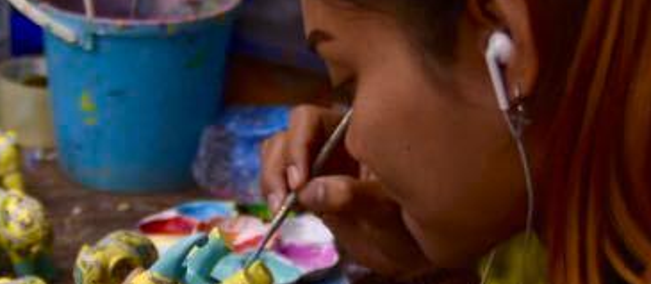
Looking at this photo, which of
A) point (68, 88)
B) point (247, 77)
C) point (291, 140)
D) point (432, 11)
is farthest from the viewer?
point (247, 77)

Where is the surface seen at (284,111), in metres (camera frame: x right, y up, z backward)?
(-0.05, 0.04, -1.90)

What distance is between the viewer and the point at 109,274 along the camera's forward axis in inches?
53.2

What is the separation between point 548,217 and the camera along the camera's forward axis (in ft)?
3.00

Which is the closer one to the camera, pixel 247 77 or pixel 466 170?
pixel 466 170

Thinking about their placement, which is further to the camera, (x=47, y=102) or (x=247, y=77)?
(x=247, y=77)

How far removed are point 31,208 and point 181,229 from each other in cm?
23

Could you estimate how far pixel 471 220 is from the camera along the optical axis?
937mm

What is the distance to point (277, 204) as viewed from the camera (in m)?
1.29

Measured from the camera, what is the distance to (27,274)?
4.78 ft

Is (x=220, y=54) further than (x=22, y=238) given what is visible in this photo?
Yes

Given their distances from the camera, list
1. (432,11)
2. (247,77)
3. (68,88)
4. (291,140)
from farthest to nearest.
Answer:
1. (247,77)
2. (68,88)
3. (291,140)
4. (432,11)

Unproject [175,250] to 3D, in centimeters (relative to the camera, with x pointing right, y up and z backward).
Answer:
(-12, -9, -115)

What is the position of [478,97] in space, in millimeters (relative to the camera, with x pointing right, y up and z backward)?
(94, 27, -883)

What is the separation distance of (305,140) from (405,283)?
16 centimetres

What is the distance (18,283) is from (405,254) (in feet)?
1.15

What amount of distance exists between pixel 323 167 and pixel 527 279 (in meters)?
0.21

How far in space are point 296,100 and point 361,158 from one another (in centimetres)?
122

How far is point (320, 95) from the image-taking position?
85.6 inches

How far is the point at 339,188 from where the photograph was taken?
1214 mm

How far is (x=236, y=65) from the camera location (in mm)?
2243

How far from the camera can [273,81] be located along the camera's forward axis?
7.28 ft

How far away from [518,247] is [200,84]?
573mm
